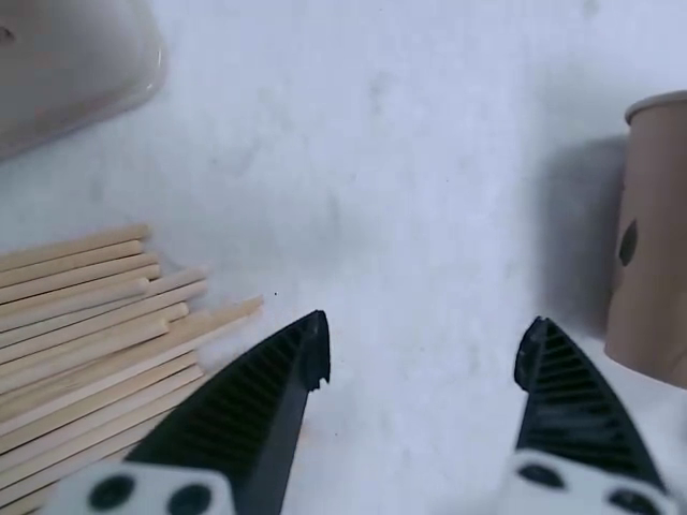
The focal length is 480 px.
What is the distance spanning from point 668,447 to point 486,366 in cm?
8.3

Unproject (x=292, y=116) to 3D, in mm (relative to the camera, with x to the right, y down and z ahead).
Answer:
(-24, -56, 192)

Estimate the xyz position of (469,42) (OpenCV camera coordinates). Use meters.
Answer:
(0.047, -0.088, 0.199)

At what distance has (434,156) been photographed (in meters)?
0.195

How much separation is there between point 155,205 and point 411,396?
124mm

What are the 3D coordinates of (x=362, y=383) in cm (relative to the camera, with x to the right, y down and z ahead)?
(0.3, 4.9, 18.9)

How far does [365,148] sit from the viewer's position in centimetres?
19.4

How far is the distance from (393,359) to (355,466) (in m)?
0.043

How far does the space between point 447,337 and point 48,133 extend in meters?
0.172

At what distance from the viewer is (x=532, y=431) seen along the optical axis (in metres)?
0.089

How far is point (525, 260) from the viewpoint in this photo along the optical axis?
0.644 feet

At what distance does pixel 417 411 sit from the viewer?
0.624 ft

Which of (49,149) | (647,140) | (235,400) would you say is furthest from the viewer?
(49,149)

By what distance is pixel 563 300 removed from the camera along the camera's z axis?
19.6 cm

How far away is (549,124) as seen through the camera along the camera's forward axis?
200 millimetres

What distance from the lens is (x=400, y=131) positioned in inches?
7.67

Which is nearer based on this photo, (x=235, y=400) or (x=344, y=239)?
(x=235, y=400)

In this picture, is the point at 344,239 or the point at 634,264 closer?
the point at 634,264

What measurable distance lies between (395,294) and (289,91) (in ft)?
0.298

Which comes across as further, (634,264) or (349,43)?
(349,43)

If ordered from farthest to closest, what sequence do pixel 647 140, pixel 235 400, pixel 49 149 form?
pixel 49 149, pixel 647 140, pixel 235 400

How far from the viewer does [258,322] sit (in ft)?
0.614

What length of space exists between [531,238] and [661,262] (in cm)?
6.0
